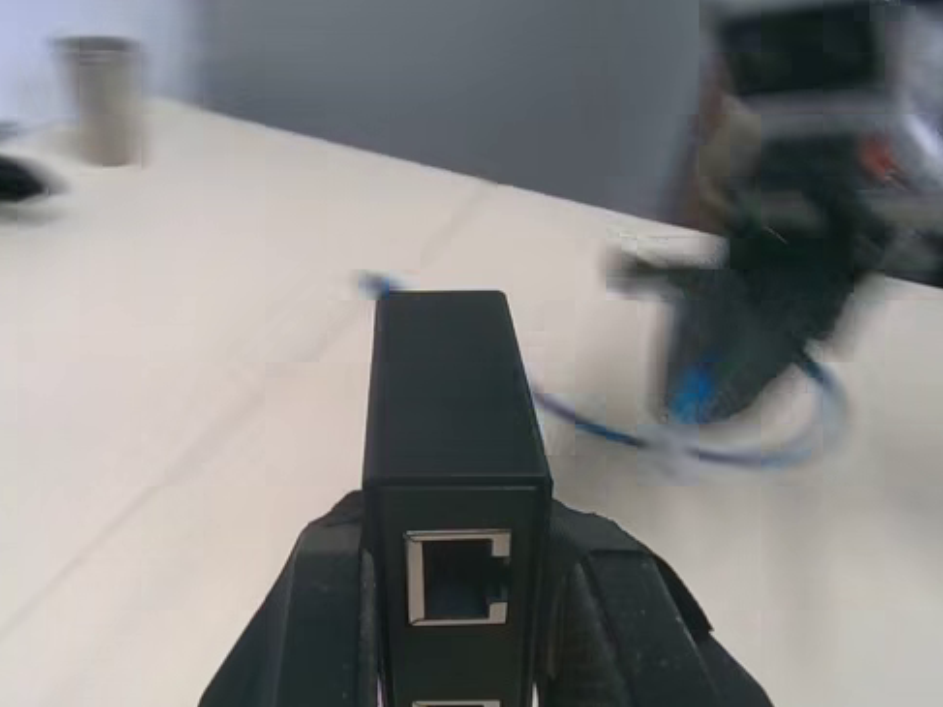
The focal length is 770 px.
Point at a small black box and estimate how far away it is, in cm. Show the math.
Location: (456, 465)
Edges: (365, 542), (545, 542)
Size in pixels = 545 − 365 = 180 px
Physical size ≈ 1.9 cm
Distance from the camera = focal length × physical size / size in pixels = 770 × 1.9 / 180 = 8.1 cm
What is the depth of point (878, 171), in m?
0.224
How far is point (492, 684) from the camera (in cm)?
9.3
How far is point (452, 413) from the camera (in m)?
0.090
